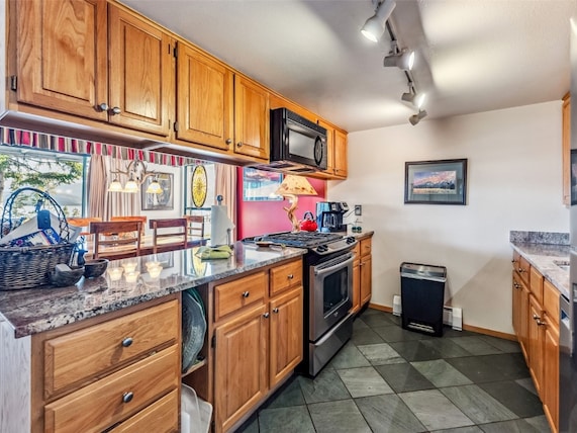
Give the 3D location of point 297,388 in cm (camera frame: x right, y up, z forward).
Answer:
(6, -122, 203)

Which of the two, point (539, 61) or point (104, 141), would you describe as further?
point (539, 61)

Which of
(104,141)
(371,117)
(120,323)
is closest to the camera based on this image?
(120,323)

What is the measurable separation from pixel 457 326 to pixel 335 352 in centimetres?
150

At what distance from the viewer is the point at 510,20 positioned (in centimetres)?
151

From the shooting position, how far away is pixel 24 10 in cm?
110

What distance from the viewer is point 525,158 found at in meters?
2.80

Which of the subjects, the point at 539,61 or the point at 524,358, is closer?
the point at 539,61

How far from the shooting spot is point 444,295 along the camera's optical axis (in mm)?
2980

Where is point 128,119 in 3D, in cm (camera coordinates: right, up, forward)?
(-80, 48, 143)

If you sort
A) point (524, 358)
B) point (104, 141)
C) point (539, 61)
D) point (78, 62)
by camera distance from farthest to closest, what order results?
point (524, 358)
point (539, 61)
point (104, 141)
point (78, 62)

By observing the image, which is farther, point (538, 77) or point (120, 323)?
point (538, 77)

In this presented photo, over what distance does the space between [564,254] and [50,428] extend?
3076mm

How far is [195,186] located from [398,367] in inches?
192

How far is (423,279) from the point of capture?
296cm

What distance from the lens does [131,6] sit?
55.1 inches

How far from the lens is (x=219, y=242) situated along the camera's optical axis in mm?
2066

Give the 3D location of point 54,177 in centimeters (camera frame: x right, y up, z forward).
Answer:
(-348, 58, 421)

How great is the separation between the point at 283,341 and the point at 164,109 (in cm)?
160

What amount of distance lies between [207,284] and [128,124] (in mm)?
889

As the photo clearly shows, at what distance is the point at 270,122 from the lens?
7.84 feet

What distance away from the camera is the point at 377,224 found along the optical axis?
3.59 meters

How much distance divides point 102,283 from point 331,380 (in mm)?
1723
